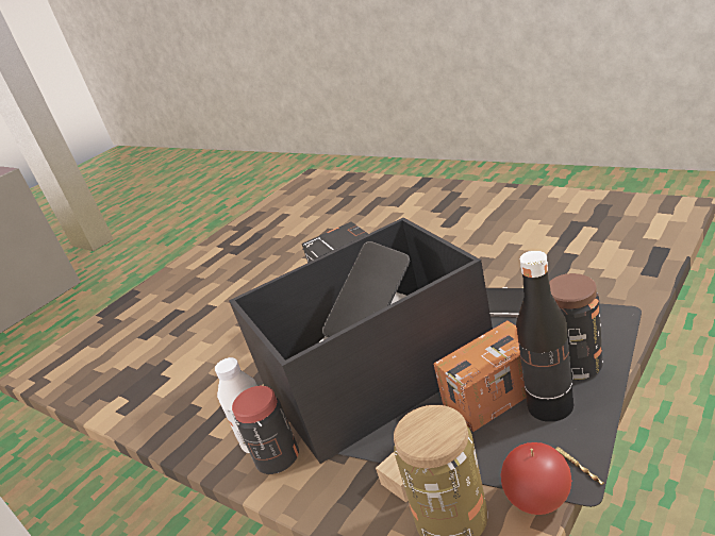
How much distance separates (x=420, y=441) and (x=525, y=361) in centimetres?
20.5

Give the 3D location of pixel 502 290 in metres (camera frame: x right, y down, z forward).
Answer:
(0.243, 0.038, 1.078)

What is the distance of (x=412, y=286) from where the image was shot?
42.64 inches

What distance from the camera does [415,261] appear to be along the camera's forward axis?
104.9 centimetres

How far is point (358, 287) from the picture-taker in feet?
3.073

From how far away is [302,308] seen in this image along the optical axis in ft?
3.267

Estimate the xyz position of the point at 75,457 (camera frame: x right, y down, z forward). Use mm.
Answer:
(-921, 622, 2200)

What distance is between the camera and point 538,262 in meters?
0.722

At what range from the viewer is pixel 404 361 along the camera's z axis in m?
0.869

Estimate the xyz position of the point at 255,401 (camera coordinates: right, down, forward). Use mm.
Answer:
(-128, 168, 832)

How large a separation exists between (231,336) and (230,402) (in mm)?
323

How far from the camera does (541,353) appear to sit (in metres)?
0.767

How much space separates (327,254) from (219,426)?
30.0cm

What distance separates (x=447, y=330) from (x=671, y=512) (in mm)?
990

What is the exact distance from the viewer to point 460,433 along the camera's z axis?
0.653m

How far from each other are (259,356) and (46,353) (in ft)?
1.909

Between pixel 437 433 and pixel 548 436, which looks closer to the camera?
pixel 437 433

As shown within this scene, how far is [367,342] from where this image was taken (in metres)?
0.827

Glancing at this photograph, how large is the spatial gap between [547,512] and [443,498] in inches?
4.88
